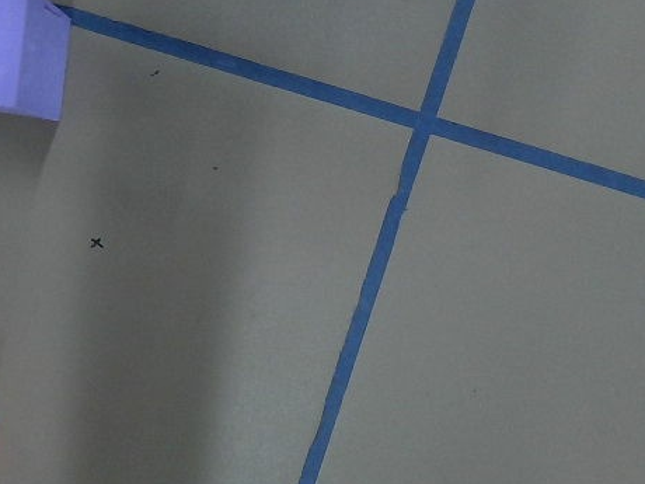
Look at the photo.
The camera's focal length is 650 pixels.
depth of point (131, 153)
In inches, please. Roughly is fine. About 15 in.
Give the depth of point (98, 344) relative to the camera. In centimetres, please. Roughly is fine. It's about 39 cm away.
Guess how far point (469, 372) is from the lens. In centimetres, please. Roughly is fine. The camera is 40 cm from point (469, 372).
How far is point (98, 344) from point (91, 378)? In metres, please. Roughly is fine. ~0.02 m
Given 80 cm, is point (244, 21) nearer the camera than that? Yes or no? yes
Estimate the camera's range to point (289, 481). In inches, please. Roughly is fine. Looks like 16 in.
